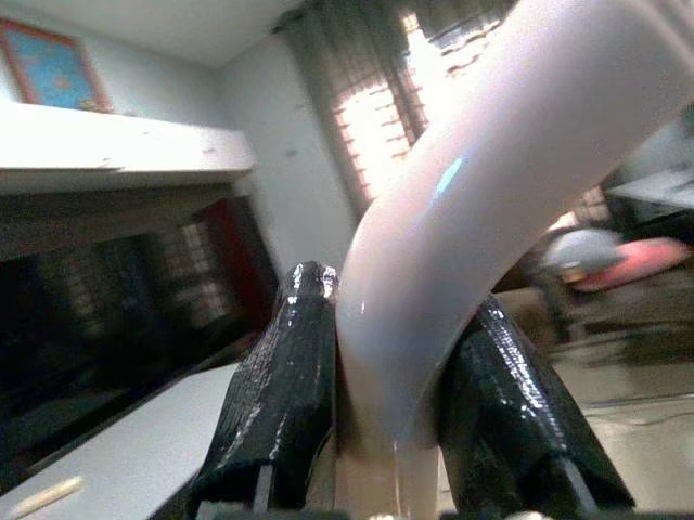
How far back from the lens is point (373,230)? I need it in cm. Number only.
7.0
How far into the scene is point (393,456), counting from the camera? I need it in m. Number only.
0.072
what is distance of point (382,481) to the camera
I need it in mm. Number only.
75
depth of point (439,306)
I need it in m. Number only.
0.062
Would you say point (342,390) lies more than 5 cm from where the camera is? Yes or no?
yes
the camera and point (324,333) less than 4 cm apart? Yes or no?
no
